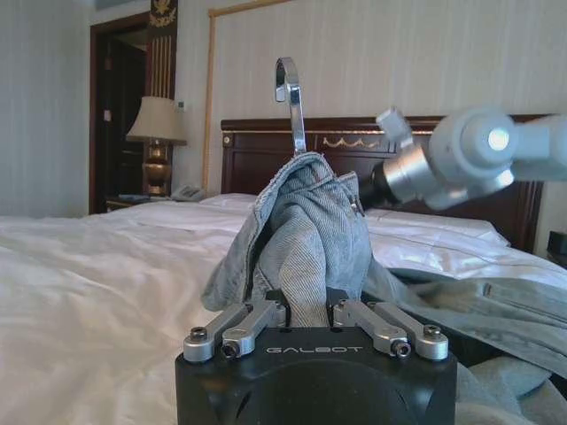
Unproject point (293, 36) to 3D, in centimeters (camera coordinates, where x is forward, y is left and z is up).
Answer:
(218.3, -6.7, 113.5)

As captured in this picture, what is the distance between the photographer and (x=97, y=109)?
3.293 metres

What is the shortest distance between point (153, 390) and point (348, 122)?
188.6 centimetres

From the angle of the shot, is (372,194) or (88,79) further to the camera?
(88,79)

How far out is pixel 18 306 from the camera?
500mm

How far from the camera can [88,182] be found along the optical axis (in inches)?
134.19

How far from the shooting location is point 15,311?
0.486m

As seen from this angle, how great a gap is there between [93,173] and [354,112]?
261.3 centimetres

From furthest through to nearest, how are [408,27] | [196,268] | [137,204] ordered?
1. [137,204]
2. [408,27]
3. [196,268]

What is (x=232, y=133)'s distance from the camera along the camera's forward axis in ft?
7.959

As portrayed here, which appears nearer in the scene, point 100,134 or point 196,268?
point 196,268

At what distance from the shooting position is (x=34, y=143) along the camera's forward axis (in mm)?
2965

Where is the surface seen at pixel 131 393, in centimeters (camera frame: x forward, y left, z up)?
(35.1, 15.3, -17.8)

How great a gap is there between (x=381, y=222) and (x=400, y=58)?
1074mm

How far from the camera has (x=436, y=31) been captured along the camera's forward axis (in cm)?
181.0

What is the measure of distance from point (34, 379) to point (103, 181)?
11.387 ft

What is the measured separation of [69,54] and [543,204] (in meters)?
3.759

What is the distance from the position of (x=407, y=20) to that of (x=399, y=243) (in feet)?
4.761

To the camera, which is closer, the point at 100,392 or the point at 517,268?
the point at 100,392

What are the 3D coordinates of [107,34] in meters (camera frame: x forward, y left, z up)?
(3.191, 1.610, 1.679)

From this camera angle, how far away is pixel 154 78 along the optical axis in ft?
9.231

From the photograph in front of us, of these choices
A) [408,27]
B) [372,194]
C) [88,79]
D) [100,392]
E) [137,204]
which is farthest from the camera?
[88,79]

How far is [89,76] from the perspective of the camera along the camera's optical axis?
3.304m
